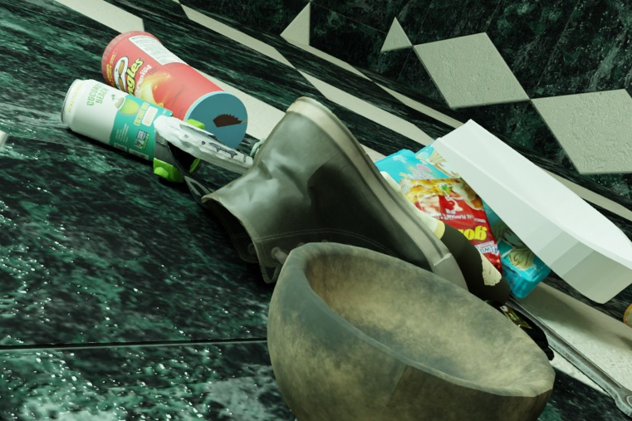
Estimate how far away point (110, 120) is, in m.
0.731
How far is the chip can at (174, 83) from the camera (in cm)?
91.1
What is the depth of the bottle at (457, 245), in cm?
69.1
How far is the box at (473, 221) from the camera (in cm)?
90.2
